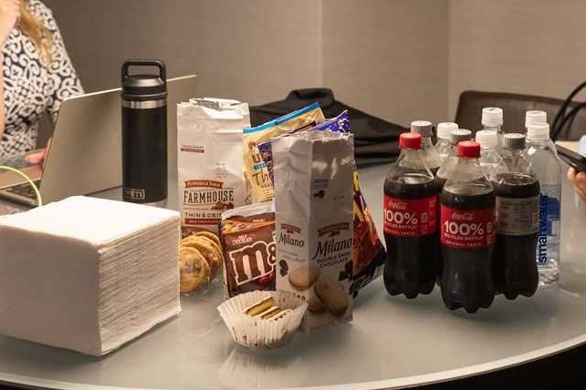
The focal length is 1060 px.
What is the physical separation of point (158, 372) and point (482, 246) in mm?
451

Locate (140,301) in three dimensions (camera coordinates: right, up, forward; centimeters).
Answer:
(-19, -13, 135)

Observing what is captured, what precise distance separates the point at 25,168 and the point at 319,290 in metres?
1.12

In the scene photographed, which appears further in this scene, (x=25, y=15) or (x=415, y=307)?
(x=25, y=15)

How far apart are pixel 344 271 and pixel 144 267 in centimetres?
26

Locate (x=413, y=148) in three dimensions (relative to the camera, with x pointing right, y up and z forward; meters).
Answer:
(0.16, 0.06, 1.45)

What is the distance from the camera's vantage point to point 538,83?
3.66 meters

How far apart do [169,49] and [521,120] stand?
1.61m

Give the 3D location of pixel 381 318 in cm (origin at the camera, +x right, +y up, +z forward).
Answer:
(12, -17, 143)

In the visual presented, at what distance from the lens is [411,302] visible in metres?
1.49

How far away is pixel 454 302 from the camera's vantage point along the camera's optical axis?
1434 mm

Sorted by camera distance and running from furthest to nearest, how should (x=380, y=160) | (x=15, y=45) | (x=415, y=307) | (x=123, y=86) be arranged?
(x=15, y=45) → (x=380, y=160) → (x=123, y=86) → (x=415, y=307)

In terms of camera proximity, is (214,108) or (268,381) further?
(214,108)

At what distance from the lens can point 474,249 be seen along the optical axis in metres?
1.40

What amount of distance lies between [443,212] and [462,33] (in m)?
2.55

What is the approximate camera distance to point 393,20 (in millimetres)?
3643

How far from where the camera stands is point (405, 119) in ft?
12.5

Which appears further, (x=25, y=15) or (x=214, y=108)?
(x=25, y=15)

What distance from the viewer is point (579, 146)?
2213 millimetres

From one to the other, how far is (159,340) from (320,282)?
8.5 inches

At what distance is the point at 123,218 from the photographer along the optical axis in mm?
1347

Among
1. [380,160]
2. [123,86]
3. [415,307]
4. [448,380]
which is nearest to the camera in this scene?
[448,380]

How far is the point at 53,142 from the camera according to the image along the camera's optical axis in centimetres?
188
